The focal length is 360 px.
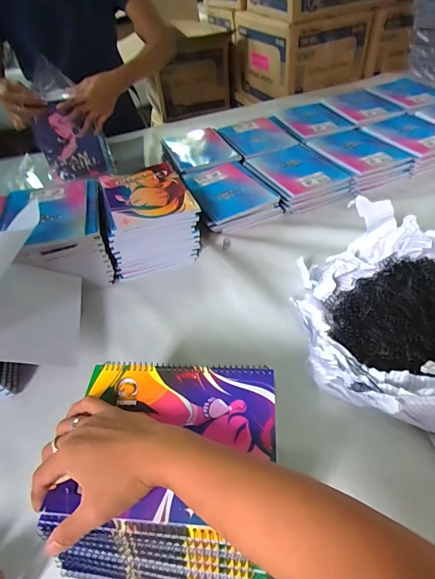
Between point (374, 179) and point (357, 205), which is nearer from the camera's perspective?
point (357, 205)

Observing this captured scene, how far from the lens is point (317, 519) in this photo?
0.774 feet

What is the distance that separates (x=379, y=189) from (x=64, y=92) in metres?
0.769

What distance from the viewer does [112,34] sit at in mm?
1022

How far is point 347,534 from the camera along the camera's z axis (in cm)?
22.9

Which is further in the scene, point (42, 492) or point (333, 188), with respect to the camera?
point (333, 188)

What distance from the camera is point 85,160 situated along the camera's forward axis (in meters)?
0.977

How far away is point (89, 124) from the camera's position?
2.971 ft

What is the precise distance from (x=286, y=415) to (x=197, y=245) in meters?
0.355

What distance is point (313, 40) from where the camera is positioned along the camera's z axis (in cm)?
122.2

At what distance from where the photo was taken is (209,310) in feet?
1.997

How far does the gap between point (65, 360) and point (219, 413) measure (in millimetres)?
305

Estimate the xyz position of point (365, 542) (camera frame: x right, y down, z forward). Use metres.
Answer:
(0.092, 0.157, 0.225)

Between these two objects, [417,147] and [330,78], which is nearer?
[417,147]

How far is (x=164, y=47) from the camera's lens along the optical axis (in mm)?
979

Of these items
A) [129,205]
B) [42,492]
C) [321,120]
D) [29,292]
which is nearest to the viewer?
[42,492]

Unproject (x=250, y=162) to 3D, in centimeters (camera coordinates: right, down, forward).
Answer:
(8.0, -30.7, 87.5)

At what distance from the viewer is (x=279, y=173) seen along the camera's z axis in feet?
2.668

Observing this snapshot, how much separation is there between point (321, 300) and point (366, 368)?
12.8cm

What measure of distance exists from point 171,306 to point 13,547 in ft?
1.201

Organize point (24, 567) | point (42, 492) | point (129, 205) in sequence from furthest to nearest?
point (129, 205) → point (24, 567) → point (42, 492)

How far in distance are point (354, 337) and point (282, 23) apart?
1.198 m

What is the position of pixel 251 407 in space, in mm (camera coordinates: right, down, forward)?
(33, 116, 356)
